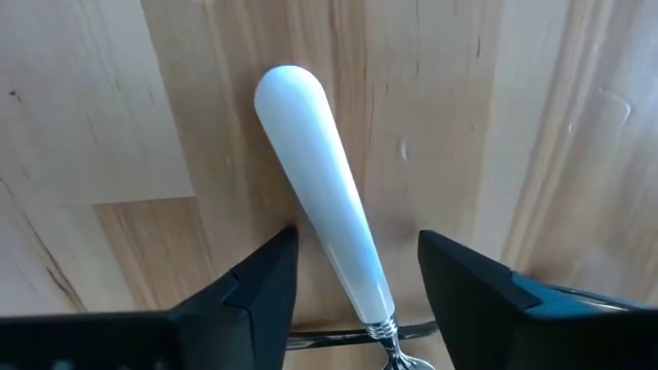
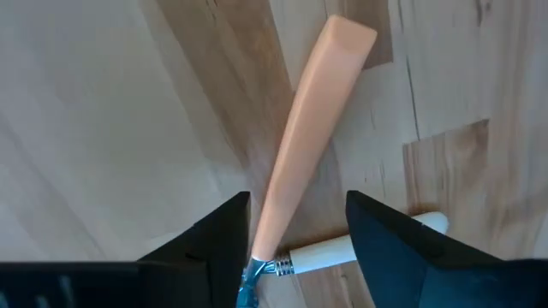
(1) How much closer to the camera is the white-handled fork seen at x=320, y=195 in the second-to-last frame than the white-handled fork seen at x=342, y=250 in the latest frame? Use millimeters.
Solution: 61 millimetres
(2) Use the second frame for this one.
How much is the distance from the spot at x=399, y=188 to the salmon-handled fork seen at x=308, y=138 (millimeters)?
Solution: ~61 millimetres
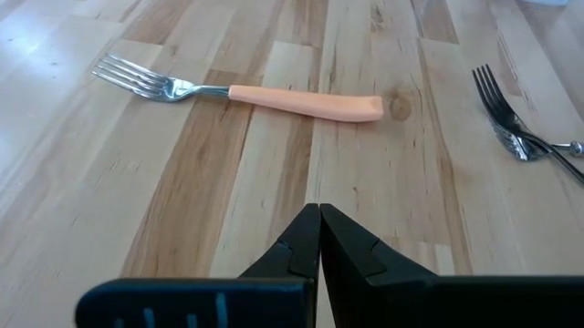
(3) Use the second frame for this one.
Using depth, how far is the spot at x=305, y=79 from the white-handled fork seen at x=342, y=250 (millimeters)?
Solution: ~93 millimetres
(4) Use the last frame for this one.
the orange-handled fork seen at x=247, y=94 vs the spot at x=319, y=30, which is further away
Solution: The spot at x=319, y=30
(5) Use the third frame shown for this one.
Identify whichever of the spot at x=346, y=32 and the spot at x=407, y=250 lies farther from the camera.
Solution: The spot at x=346, y=32
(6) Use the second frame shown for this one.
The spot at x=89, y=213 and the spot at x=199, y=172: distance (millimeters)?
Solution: ~55 millimetres
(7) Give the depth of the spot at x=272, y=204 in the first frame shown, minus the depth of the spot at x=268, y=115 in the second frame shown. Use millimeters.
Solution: -23 millimetres
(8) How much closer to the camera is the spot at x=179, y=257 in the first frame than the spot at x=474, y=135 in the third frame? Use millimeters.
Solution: 122 millimetres
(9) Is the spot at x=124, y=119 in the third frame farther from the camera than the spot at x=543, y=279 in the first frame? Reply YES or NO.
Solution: YES
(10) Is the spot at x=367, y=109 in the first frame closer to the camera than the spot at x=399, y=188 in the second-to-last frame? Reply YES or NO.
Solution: YES
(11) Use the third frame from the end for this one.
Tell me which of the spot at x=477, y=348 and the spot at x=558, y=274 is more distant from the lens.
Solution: The spot at x=558, y=274
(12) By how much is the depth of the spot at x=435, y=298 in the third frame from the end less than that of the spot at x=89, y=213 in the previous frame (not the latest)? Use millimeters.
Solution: 35 millimetres
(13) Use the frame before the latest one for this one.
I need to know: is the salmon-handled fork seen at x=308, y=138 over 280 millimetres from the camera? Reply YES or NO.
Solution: NO
